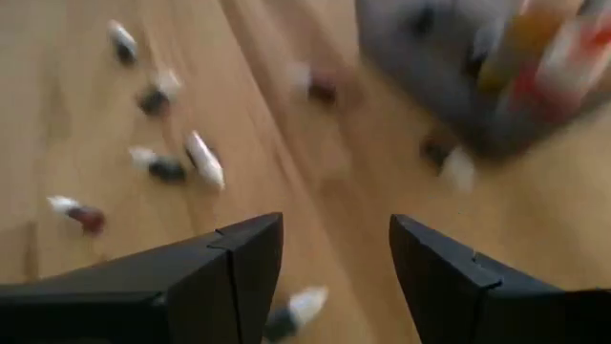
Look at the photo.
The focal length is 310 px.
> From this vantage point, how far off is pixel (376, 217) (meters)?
It's about 0.240 m away.
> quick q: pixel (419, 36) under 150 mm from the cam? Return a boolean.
False
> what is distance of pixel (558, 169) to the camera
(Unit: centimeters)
Maybe 24.0 cm.
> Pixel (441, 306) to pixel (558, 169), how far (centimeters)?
approx 23.7 cm
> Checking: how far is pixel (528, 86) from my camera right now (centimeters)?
I'd estimate 20.2 cm.
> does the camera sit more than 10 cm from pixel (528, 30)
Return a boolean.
True
